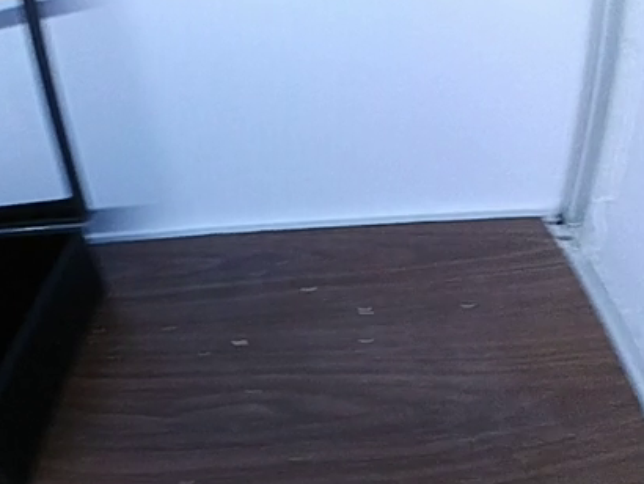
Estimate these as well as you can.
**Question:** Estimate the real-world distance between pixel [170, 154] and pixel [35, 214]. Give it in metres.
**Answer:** 0.153

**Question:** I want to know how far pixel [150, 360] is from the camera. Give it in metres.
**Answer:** 0.427

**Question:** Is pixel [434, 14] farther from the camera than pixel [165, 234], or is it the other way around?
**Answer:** pixel [165, 234]

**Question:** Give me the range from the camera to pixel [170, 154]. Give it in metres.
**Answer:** 0.536

